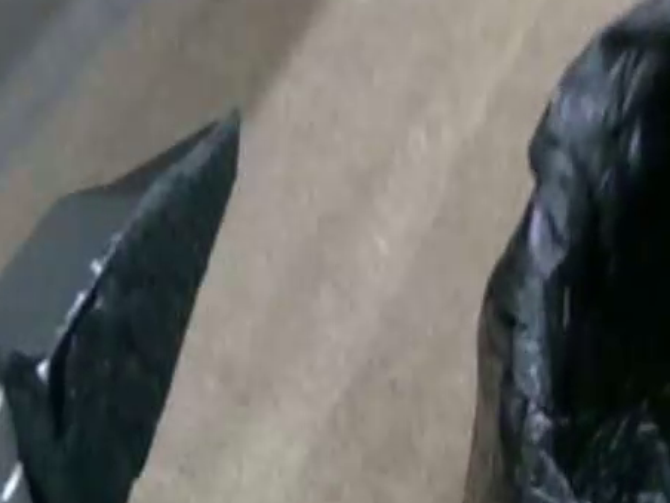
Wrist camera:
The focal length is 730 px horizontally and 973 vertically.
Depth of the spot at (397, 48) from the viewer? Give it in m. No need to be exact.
I'd estimate 0.55m.

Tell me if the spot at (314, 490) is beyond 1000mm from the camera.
No.

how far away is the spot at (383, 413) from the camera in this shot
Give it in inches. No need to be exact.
Estimated at 18in.

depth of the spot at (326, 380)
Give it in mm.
Approximately 459mm.

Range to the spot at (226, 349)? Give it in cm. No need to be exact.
Close to 47cm.

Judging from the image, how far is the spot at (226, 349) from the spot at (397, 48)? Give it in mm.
My estimate is 213mm.

